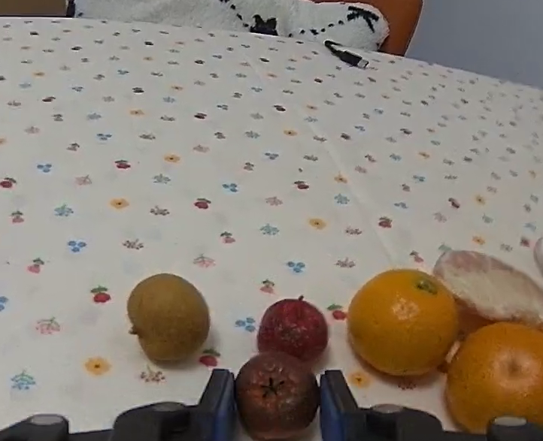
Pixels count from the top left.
**Question:** Say the depth of point <423, 46>.
**Answer:** 1.717 metres

**Question:** How much distance separates the camera from point <253, 315>?
**Answer:** 0.199 metres

**Question:** what depth is point <226, 236> at
**Answer:** 0.233 metres

